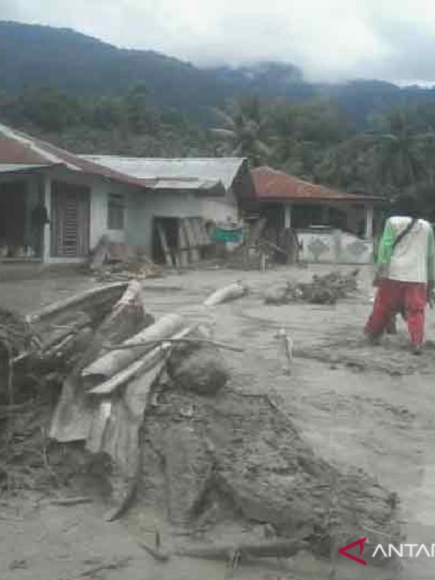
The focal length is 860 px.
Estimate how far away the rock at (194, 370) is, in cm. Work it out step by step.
Edge pixels: (166, 370), (229, 370)
True span ≈ 35.3 cm
Span in pixels = 229 - 166 = 63 px
Distance = focal length * true span / span in pixels = 860 * 35.3 / 63 = 481.9 cm
